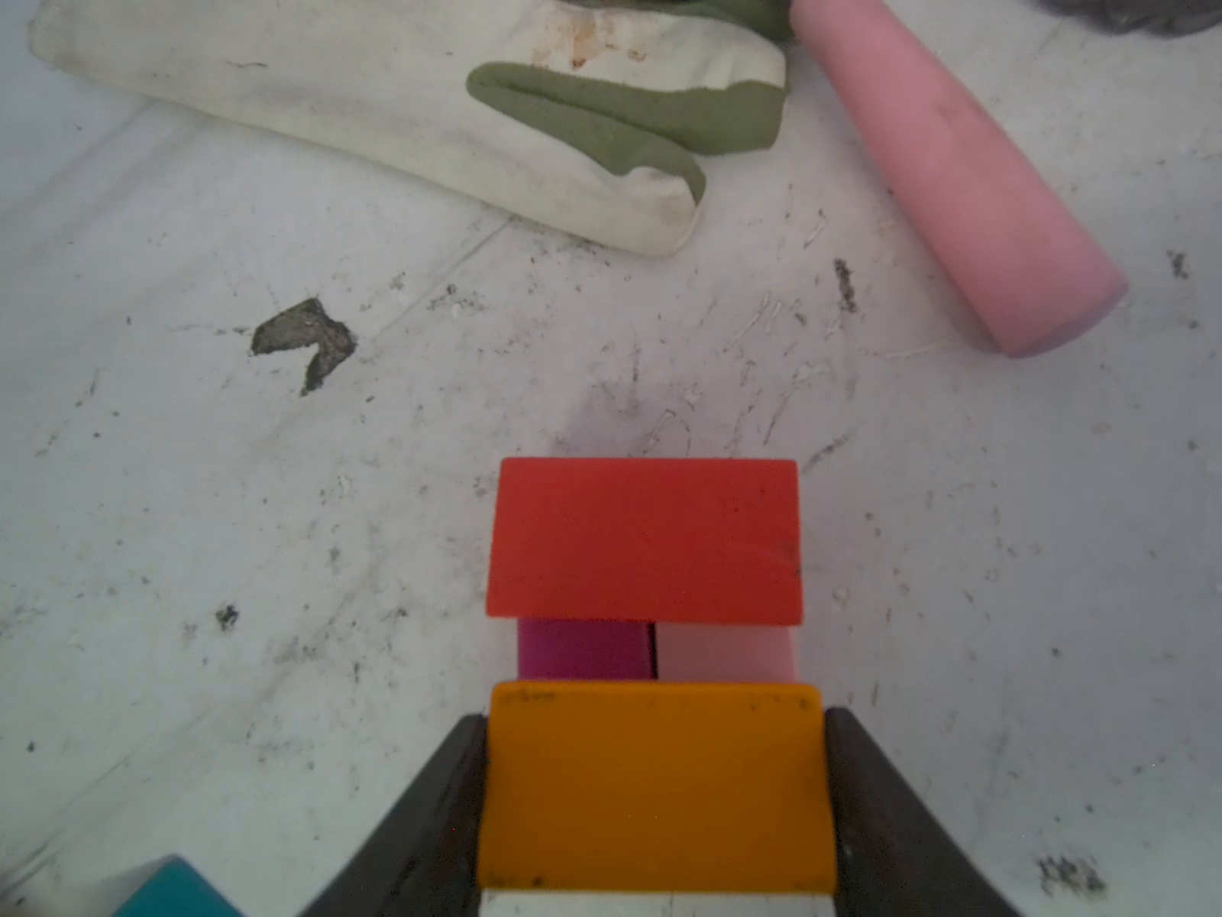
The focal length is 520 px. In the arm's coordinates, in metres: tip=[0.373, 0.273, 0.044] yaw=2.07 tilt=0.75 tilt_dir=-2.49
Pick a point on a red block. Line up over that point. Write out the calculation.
Red block: pixel (645, 539)
Where the gripper would land: (645, 737)
Gap right in the image ≈ 0.000 m
Gap up in the image ≈ 0.033 m
Image right, in the arm's axes = (cos(yaw), sin(yaw)) = (cos(2.07), sin(2.07)) = (-0.479, 0.878)
Image up, in the arm's axes = (-sin(yaw), cos(yaw)) = (-0.878, -0.479)
Move = gap right × image right + gap up × image up = 0.000 × (-0.479, 0.878) + 0.033 × (-0.878, -0.479) = (-0.029, -0.016) m
New position = tip + move = (0.373, 0.273) + (-0.029, -0.016) = (0.344, 0.257) m
Length of the move = √((-0.029)² + (-0.016)²) = 0.033 m
Lined up before moving (within 0.02 m)? 0.033 ≥ 0.02, so no
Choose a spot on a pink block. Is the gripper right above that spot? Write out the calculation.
Pink block: pixel (723, 652)
Where the gripper would land: (645, 737)
Gap right in the image ≈ 0.014 m
Gap up in the image ≈ 0.013 m
Image right, in the arm's axes = (cos(yaw), sin(yaw)) = (cos(2.07), sin(2.07)) = (-0.479, 0.878)
Image up, in the arm's axes = (-sin(yaw), cos(yaw)) = (-0.878, -0.479)
Move = gap right × image right + gap up × image up = 0.014 × (-0.479, 0.878) + 0.013 × (-0.878, -0.479) = (-0.018, 0.006) m
New position = tip + move = (0.373, 0.273) + (-0.018, 0.006) = (0.355, 0.279) m
Length of the move = √((-0.018)² + 0.006²) = 0.019 m
Lined up (within 0.02 m)? 0.019 < 0.02, so yes
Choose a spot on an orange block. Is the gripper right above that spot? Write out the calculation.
Orange block: pixel (657, 793)
Where the gripper would land: (645, 737)
Gap right in the image ≈ 0.003 m
Gap up in the image ≈ -0.005 m
Image right, in the arm's axes = (cos(yaw), sin(yaw)) = (cos(2.07), sin(2.07)) = (-0.479, 0.878)
Image up, in the arm's axes = (-sin(yaw), cos(yaw)) = (-0.878, -0.479)
Move = gap right × image right + gap up × image up = 0.003 × (-0.479, 0.878) + (-0.005) × (-0.878, -0.479) = (0.003, 0.005) m
New position = tip + move = (0.373, 0.273) + (0.003, 0.005) = (0.376, 0.278) m
Length of the move = √(0.003² + 0.005²) = 0.006 m
Lined up (within 0.02 m)? 0.006 < 0.02, so yes
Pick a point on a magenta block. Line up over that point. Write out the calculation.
Magenta block: pixel (586, 650)
Where the gripper would land: (645, 737)
Gap right in the image ≈ -0.014 m
Gap up in the image ≈ 0.013 m
Image right, in the arm's axes = (cos(yaw), sin(yaw)) = (cos(2.07), sin(2.07)) = (-0.479, 0.878)
Image up, in the arm's axes = (-sin(yaw), cos(yaw)) = (-0.878, -0.479)
Move = gap right × image right + gap up × image up = -0.014 × (-0.479, 0.878) + 0.013 × (-0.878, -0.479) = (-0.005, -0.019) m
New position = tip + move = (0.373, 0.273) + (-0.005, -0.019) = (0.368, 0.254) m
Length of the move = √((-0.005)² + (-0.019)²) = 0.01965 m
Lined up before moving (within 0.02 m)? 0.01965 < 0.02, so yes
